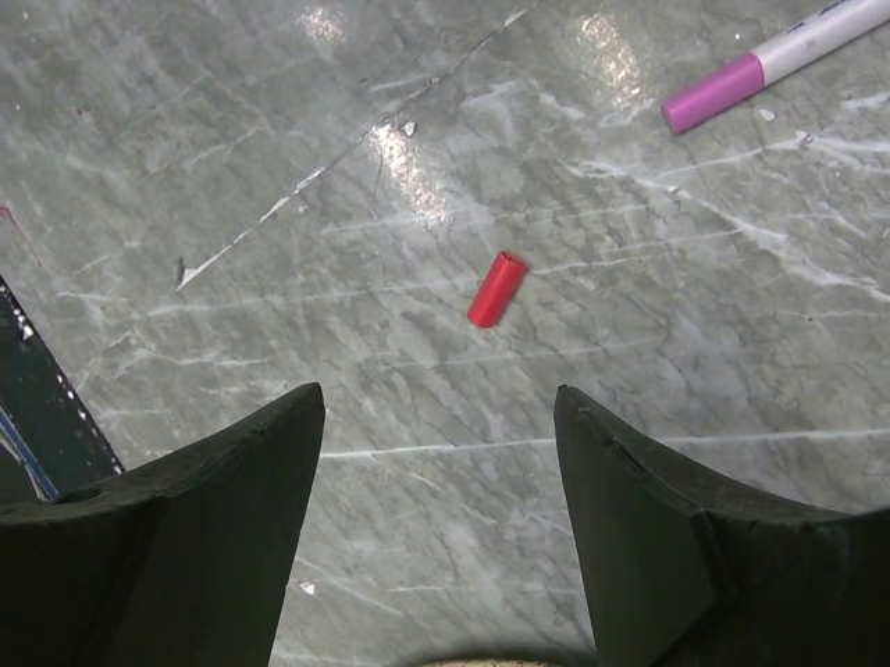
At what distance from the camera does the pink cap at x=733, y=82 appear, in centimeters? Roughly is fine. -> 18 cm.
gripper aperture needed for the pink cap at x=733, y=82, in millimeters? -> 12 mm.
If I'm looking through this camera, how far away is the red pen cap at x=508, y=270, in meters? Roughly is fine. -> 0.21 m.
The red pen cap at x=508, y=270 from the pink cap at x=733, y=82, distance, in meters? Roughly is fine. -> 0.10 m.
